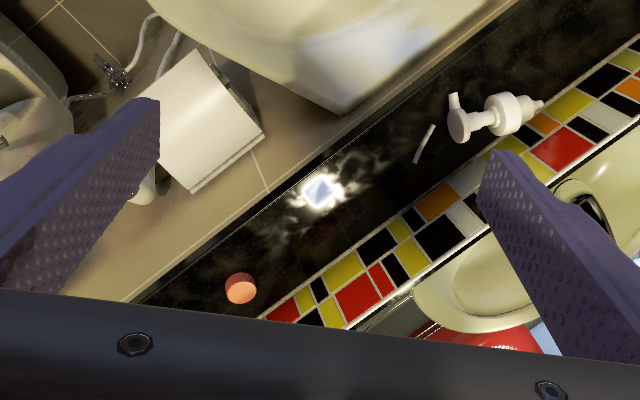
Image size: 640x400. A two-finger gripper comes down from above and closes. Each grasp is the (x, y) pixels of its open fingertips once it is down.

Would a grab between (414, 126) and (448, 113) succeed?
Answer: No

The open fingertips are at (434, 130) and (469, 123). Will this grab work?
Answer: Yes

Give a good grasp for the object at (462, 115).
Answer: [[435, 122], [468, 112]]

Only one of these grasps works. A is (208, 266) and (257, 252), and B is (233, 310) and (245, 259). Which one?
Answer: B

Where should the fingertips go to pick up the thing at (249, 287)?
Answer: [[216, 292], [263, 278]]

